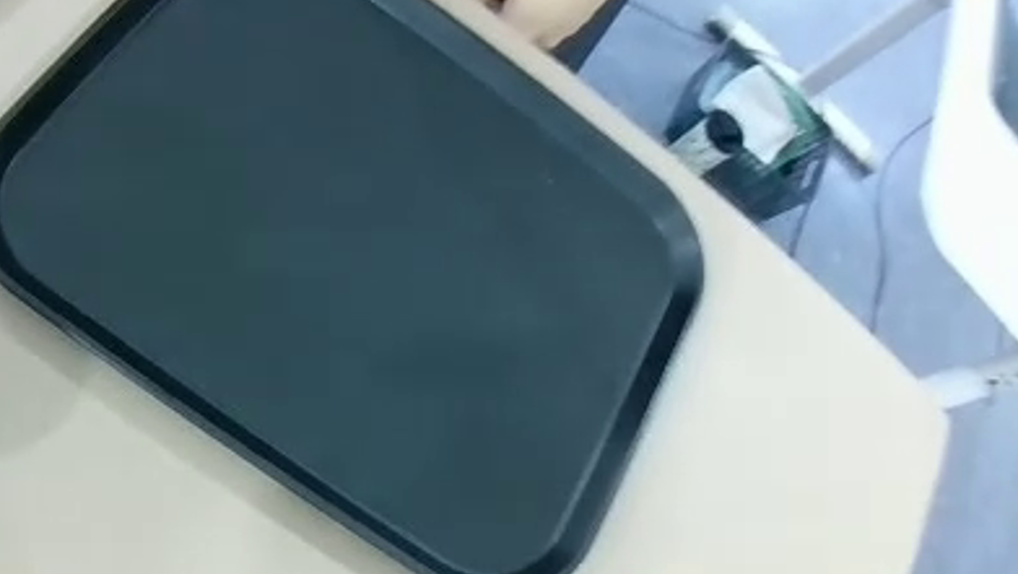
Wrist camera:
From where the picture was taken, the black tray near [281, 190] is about 45 centimeters away.
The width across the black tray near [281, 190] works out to 34 centimeters.
